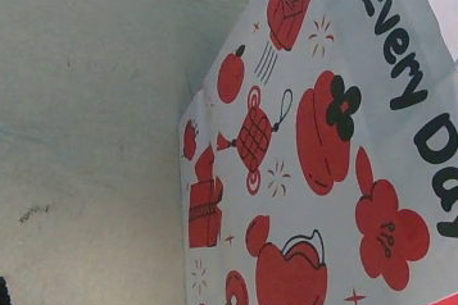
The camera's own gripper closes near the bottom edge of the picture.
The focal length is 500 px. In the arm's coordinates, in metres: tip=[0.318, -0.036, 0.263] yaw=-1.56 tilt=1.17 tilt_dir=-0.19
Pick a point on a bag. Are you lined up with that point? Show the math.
Bag: at (357, 174)
Going straight down, the gripper lands: below the picture
Error right in the picture ~ 0.078 m
Error up in the picture ~ 0.076 m
Picture right, in the arm's axes = (cos(yaw), sin(yaw)) = (cos(-1.56), sin(-1.56)) = (0.011, -1.000)
Picture up, in the arm's axes = (-sin(yaw), cos(yaw)) = (1.000, 0.011)
Move = error right * picture right + error up * picture up = 0.078 * (0.011, -1.000) + 0.076 * (1.000, 0.011) = (0.077, -0.077) m
Target = tip + move = (0.318, -0.036) + (0.077, -0.077) = (0.395, -0.113) m
Distance to move = sqrt(0.077**2 + (-0.077)**2) = 0.109 m
Lined up (within 0.02 m)? 0.109 >= 0.02, so no
